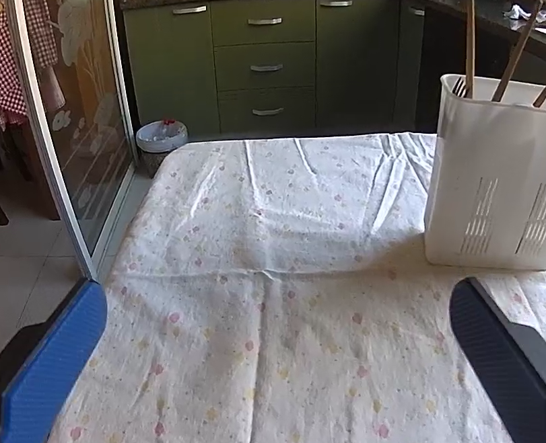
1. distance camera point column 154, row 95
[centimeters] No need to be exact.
186 centimeters
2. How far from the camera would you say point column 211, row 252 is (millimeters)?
383 millimeters
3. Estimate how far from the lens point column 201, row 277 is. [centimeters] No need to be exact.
36 centimeters
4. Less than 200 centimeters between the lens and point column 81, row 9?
yes
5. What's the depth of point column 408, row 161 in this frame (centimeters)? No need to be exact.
50 centimeters
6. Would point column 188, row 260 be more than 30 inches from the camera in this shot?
no
